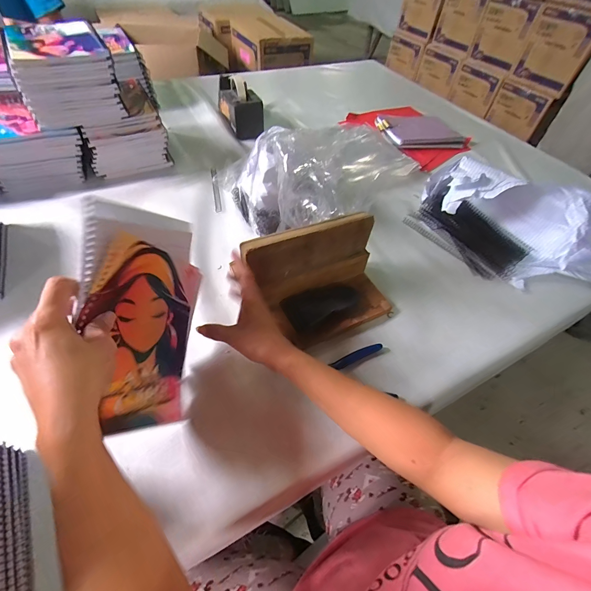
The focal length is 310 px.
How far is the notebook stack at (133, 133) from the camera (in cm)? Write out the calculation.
Endpoints: (129, 79), (129, 177)
Actual size ~ 22.6 cm
Apparent size = 177 - 79 = 98 px
Depth = focal length * actual size / apparent size = 310 * 22.6 / 98 = 71.5 cm
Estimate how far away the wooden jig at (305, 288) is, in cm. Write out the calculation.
Endpoints: (240, 254), (374, 221)
Actual size ~ 20.9 cm
Apparent size = sqrt((374 - 240)**2 + (254 - 221)**2) = 138 px
Depth = focal length * actual size / apparent size = 310 * 20.9 / 138 = 46.9 cm
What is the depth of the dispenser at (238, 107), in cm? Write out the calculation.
Endpoints: (238, 75), (238, 139)
Actual size ~ 17.8 cm
Apparent size = 139 - 75 = 64 px
Depth = focal length * actual size / apparent size = 310 * 17.8 / 64 = 86.2 cm
